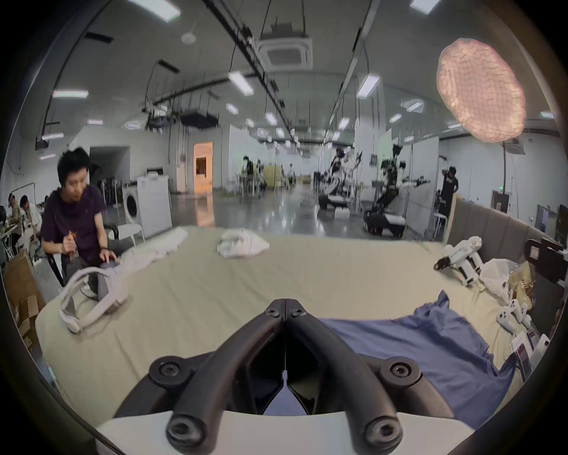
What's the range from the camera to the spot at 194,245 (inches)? 30.5 in.
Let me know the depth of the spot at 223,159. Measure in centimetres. Approximately 633.3 cm.
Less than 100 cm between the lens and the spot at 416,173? No.
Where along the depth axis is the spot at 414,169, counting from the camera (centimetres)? Its depth is about 254.6 cm.
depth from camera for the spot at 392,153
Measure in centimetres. Estimated at 224.2 cm.
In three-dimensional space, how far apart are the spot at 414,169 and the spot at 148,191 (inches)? Close to 179.9 in.
